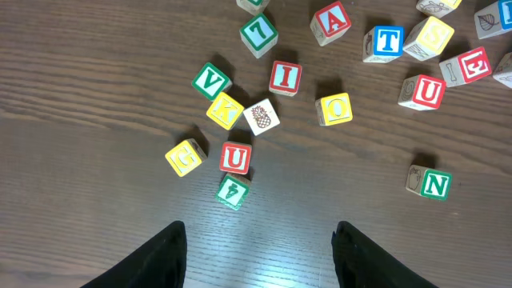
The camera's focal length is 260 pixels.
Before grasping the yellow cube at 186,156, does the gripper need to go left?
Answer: yes
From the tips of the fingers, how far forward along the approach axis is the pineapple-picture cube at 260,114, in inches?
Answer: ~7.4 inches
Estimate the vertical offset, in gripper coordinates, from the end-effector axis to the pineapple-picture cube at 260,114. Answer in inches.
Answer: 0.8 inches down
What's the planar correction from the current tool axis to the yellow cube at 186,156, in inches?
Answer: 3.0 inches left, 2.5 inches down
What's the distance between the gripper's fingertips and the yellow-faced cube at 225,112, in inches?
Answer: ~7.7 inches
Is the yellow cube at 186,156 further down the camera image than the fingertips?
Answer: no
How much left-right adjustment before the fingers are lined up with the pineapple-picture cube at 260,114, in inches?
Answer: 0.1 inches right
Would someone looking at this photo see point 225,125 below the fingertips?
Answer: no
